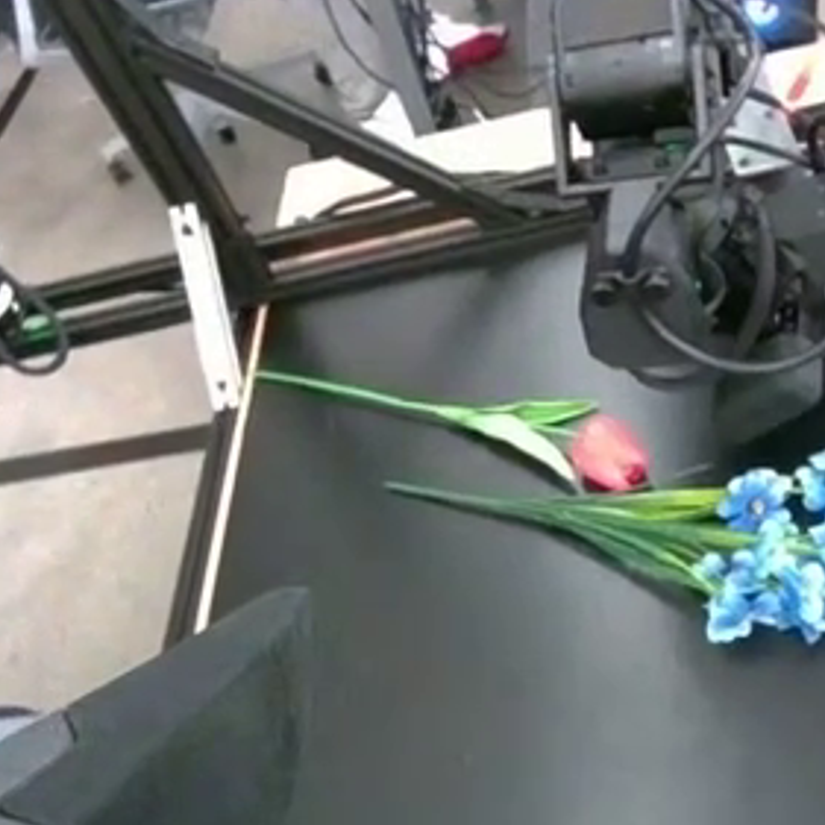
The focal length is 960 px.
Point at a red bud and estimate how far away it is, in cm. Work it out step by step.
Pixel: (603, 447)
Endpoints: (609, 415), (609, 488)
Size in the image = 488 - 415 = 73 px
True size ≈ 4.5 cm
Depth = focal length * true size / size in the image = 960 * 4.5 / 73 = 59.2 cm
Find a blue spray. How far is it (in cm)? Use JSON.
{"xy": [782, 544], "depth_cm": 50.6}
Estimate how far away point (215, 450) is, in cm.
69.5
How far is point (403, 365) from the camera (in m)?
0.700
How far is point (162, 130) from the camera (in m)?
0.662
